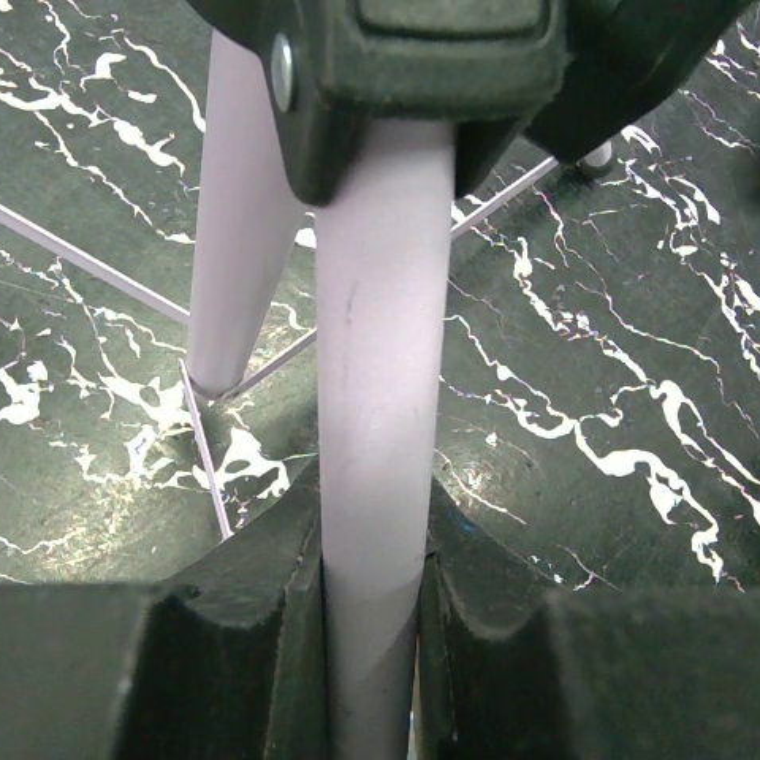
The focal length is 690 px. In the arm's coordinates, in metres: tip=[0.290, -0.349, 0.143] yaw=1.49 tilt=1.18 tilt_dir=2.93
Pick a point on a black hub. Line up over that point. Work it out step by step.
Black hub: pixel (420, 64)
Going straight down, the gripper lands at: (276, 519)
Gap right in the image ≈ -0.029 m, after correcting for the viewing angle (in raw pixels, the point is right of the landing spot)
Gap up in the image ≈ 0.009 m
Image right, in the arm's axes = (cos(yaw), sin(yaw)) = (cos(1.49), sin(1.49)) = (0.081, 0.997)
Image up, in the arm's axes = (-sin(yaw), cos(yaw)) = (-0.997, 0.081)
Move = gap right · image right + gap up · image up = -0.029 · (0.081, 0.997) + 0.009 · (-0.997, 0.081) = (-0.011, -0.028) m
New position = tip + move = (0.290, -0.349) + (-0.011, -0.028) = (0.279, -0.377) m
Length of the move = √((-0.011)² + (-0.028)²) = 0.030 m
Lined up already (within 0.02 m)? 0.030 ≥ 0.02, so no
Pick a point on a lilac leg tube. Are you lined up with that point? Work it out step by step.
Lilac leg tube: pixel (377, 364)
Going straight down, the gripper lands at: (276, 519)
Gap right in the image ≈ -0.024 m, after correcting for the viewing angle (in raw pixels, the point is right of the landing spot)
Gap up in the image ≈ -0.004 m
Image right, in the arm's axes = (cos(yaw), sin(yaw)) = (cos(1.49), sin(1.49)) = (0.081, 0.997)
Image up, in the arm's axes = (-sin(yaw), cos(yaw)) = (-0.997, 0.081)
Move = gap right · image right + gap up · image up = -0.024 · (0.081, 0.997) + (-0.004) · (-0.997, 0.081) = (0.002, -0.024) m
New position = tip + move = (0.290, -0.349) + (0.002, -0.024) = (0.292, -0.373) m
Length of the move = √(0.002² + (-0.024)²) = 0.024 m
Lined up (within 0.02 m)? 0.024 ≥ 0.02, so no
